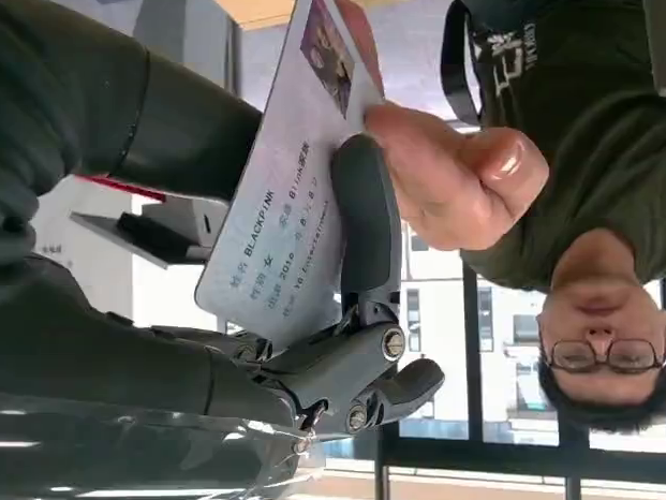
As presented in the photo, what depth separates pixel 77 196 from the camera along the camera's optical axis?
2929mm

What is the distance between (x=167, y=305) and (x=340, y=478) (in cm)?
175.2

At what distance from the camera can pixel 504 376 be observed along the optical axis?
9.419ft

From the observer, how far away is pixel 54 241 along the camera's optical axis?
2.902m

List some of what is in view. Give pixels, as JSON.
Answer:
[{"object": "white printed card", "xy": [278, 230]}]

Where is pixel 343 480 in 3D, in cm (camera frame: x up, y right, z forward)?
(-167.1, 8.0, 333.9)

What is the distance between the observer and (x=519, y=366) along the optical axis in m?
2.844

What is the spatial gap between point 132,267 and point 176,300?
0.451m

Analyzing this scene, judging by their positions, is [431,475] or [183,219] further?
[431,475]

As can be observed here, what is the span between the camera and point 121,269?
2698 mm

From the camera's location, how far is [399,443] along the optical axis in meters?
3.051

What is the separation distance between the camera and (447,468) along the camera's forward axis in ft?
9.543

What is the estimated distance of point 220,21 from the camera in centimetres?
135.5

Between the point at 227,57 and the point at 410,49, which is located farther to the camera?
the point at 410,49

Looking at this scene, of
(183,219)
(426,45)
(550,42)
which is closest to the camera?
(550,42)

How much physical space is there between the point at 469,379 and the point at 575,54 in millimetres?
2548

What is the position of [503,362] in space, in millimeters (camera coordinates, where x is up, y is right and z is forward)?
(-714, 1086, 2882)

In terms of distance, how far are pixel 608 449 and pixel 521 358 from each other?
2.210 ft
